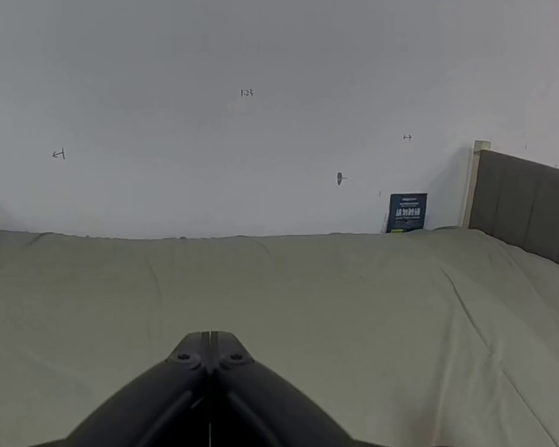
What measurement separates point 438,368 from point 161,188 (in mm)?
952

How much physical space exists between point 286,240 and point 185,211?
0.358m

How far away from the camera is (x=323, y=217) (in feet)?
4.121

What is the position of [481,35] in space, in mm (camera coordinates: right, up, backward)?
(906, 751, -1161)

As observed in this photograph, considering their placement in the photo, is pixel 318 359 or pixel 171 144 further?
pixel 171 144

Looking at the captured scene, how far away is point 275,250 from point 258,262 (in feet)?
0.315

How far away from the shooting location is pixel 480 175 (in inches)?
48.08

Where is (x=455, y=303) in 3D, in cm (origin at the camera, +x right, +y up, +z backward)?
(42.9, -19.7, -75.7)

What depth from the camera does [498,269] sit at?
90.7cm

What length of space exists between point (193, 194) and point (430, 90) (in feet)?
3.198

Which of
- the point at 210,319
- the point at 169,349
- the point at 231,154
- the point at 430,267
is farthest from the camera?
the point at 231,154

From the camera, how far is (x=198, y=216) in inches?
45.28

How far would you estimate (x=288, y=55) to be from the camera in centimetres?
103.7

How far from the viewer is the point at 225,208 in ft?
3.811

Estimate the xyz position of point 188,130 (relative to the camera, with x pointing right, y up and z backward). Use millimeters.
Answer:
(-290, 303, -1046)

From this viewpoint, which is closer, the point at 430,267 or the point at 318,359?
the point at 318,359

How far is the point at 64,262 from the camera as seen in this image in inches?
31.11

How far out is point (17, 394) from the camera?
37.6 cm

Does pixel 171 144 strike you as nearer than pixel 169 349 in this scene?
No

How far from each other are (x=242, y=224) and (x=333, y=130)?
1.504 ft

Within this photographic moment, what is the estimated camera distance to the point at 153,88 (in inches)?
38.41

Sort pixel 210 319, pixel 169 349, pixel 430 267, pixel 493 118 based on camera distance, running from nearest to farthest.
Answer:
pixel 169 349 → pixel 210 319 → pixel 430 267 → pixel 493 118

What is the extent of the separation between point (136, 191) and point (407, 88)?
105.1cm
